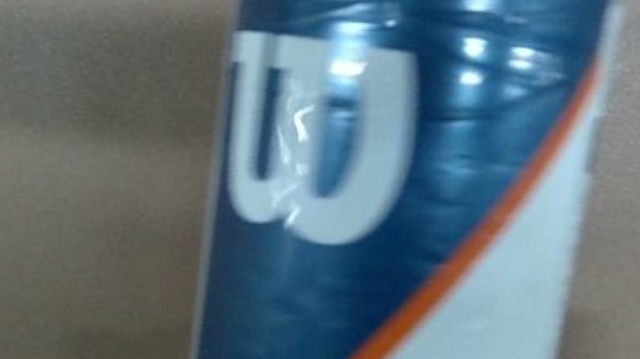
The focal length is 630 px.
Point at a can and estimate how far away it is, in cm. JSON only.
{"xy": [393, 246], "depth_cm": 9.1}
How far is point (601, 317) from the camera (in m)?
0.17
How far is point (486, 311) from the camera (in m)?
0.10
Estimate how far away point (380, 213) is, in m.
0.09
